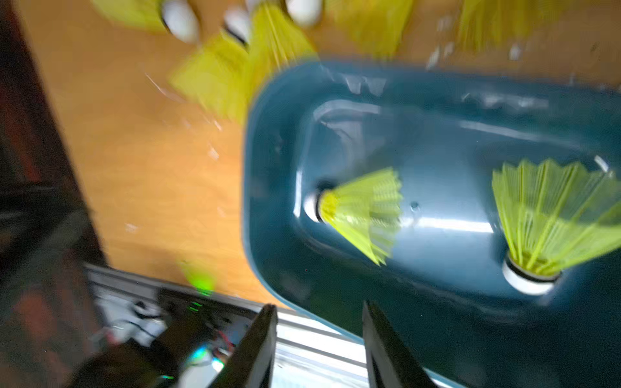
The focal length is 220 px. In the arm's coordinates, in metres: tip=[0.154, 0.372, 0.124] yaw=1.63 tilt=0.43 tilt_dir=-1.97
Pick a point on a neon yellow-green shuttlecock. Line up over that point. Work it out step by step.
Neon yellow-green shuttlecock: pixel (559, 205)
Where the gripper would land: (353, 234)
Error right in the image ≈ 0.124 m
Error up in the image ≈ 0.031 m
Image right, in the arm's axes = (cos(yaw), sin(yaw)) = (cos(1.63), sin(1.63)) = (-0.059, 0.998)
Image up, in the arm's axes = (-sin(yaw), cos(yaw)) = (-0.998, -0.059)
Move = error right × image right + error up × image up = 0.124 × (-0.059, 0.998) + 0.031 × (-0.998, -0.059) = (-0.038, 0.122) m
Target = tip + move = (0.154, 0.372) + (-0.038, 0.122) = (0.116, 0.494) m
Length of the move = √((-0.038)² + 0.122²) = 0.128 m
Already lined up (within 0.02 m)? 0.128 ≥ 0.02, so no
